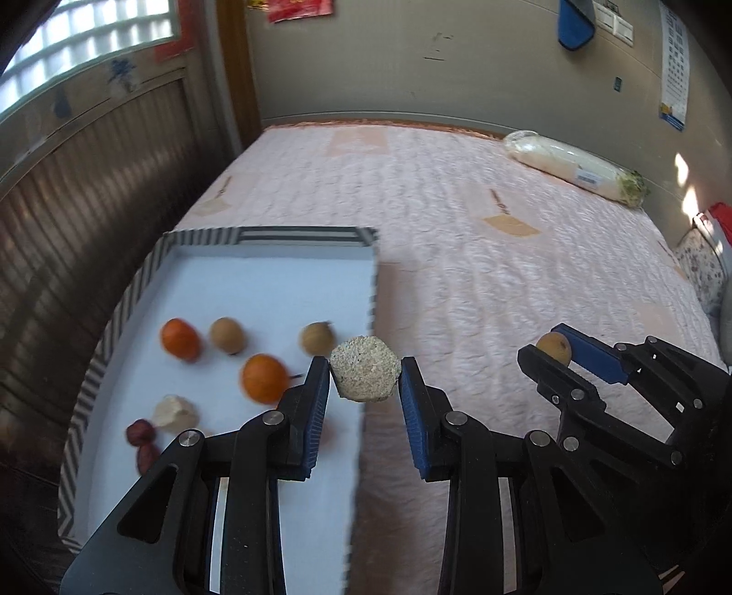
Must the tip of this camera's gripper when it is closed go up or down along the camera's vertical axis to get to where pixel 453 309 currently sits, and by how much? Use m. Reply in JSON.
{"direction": "up", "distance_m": 0.027}

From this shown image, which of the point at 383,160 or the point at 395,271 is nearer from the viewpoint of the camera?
the point at 395,271

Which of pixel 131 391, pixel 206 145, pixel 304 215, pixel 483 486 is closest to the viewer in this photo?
pixel 483 486

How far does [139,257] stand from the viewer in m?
0.375

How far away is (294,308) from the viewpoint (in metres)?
0.219

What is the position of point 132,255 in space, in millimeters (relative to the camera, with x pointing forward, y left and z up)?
(358, 390, 74)

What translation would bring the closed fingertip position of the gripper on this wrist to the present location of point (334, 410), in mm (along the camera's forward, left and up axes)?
(39, 17, -36)

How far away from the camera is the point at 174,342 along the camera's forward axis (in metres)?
0.167

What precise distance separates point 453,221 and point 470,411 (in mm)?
205

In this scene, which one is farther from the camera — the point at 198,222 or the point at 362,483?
the point at 198,222

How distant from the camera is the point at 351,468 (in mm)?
146

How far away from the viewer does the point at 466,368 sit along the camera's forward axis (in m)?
0.186

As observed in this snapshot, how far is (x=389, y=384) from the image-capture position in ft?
0.364

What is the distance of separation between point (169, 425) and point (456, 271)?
259 mm

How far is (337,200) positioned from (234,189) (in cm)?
16.2

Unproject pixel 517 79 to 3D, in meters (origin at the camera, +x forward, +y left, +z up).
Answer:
(0.466, -0.393, 0.553)

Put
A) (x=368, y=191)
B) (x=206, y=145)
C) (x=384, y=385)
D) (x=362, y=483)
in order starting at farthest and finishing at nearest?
(x=206, y=145) → (x=368, y=191) → (x=362, y=483) → (x=384, y=385)

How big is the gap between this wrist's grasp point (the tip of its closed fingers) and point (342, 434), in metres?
0.058

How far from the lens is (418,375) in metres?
0.102

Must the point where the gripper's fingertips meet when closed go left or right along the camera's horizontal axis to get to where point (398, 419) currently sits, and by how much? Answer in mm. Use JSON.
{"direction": "right", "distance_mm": 23}

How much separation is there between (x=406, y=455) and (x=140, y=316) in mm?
256

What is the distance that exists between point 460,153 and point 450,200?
173mm

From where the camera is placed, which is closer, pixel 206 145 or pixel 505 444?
pixel 505 444

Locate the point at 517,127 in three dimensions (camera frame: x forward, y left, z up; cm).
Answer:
(57.3, -42.0, 46.3)

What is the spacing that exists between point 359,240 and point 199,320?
6.08 inches

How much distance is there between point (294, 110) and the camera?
61.6cm

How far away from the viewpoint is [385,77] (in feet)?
1.746
